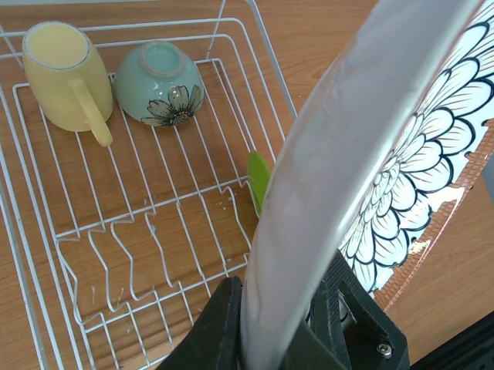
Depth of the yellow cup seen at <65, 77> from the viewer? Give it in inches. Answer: Its depth is about 11.3 in.
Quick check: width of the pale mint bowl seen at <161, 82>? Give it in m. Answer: roughly 0.108 m
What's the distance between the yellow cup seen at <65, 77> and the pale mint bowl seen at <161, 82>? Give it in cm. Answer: The distance is about 10.8 cm.
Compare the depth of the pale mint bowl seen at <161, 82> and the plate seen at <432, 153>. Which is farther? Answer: The farther one is the pale mint bowl.
